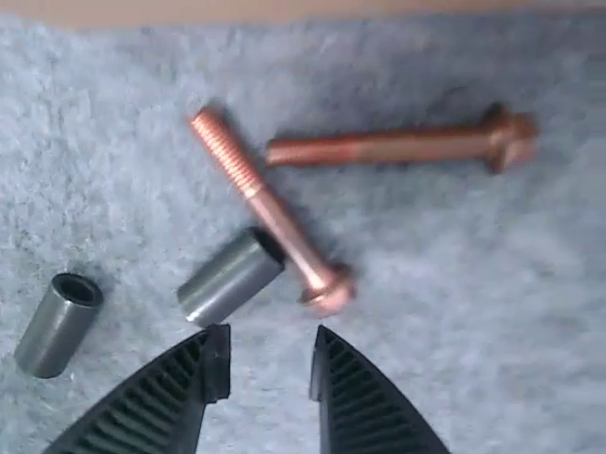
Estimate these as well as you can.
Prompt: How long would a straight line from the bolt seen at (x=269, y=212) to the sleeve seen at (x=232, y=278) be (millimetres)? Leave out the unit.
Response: 24

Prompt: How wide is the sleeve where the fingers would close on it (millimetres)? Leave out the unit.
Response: 18

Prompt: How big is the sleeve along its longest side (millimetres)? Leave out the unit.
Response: 37

